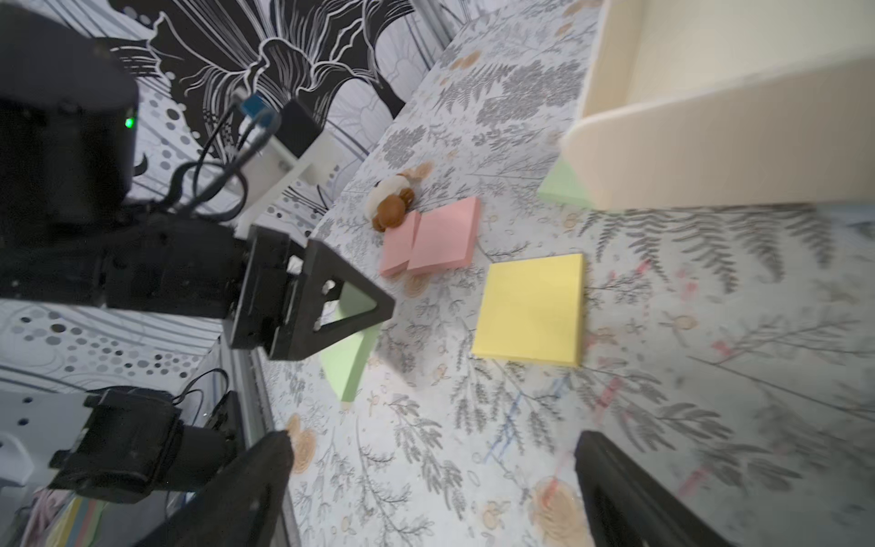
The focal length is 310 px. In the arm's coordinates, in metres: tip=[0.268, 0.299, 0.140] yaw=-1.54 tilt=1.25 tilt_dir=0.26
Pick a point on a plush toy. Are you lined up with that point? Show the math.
Plush toy: pixel (390, 198)
Spot straight below the gripper: (562, 498)
Offset right in the picture ≈ -0.129 m
Offset up in the picture ≈ 0.308 m
Picture right, in the arm's axes = (cos(yaw), sin(yaw)) = (cos(-1.54), sin(-1.54)) = (0.031, -1.000)
Picture up, in the arm's axes = (-sin(yaw), cos(yaw)) = (1.000, 0.031)
Move = offset right * picture right + offset up * picture up = -0.129 * (0.031, -1.000) + 0.308 * (1.000, 0.031) = (0.304, 0.139) m
Target = tip + move = (0.268, 0.299) + (0.304, 0.139) = (0.572, 0.438) m
Distance to move = sqrt(0.304^2 + 0.139^2) = 0.334 m
Lined up (within 0.02 m)? 0.334 >= 0.02, so no
